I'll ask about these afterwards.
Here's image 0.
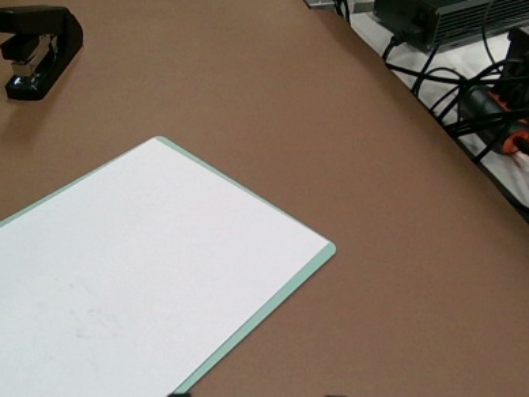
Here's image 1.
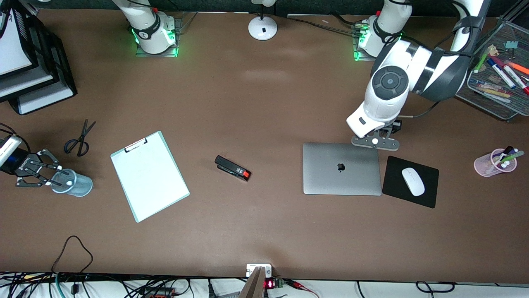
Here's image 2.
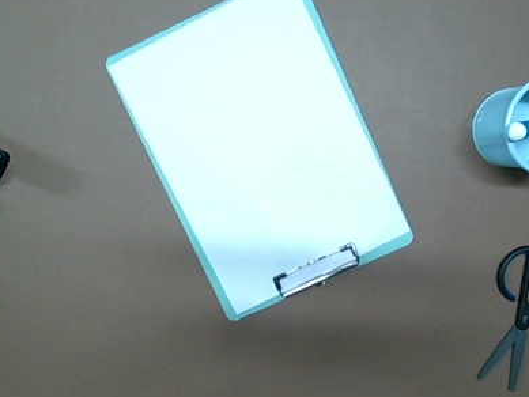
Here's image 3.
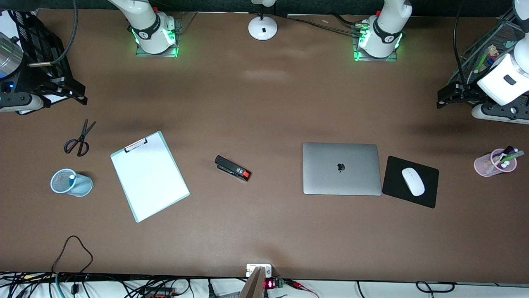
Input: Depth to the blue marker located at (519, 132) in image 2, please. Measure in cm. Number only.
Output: 43.1
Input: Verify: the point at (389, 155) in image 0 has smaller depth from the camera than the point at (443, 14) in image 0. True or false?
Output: True
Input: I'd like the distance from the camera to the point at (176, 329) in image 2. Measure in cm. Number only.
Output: 58.5
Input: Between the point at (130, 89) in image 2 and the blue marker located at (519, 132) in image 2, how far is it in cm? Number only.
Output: 38.4
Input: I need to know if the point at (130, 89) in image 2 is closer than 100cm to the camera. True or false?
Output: True
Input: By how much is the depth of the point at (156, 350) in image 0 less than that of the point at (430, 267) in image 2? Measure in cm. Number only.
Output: 20.7
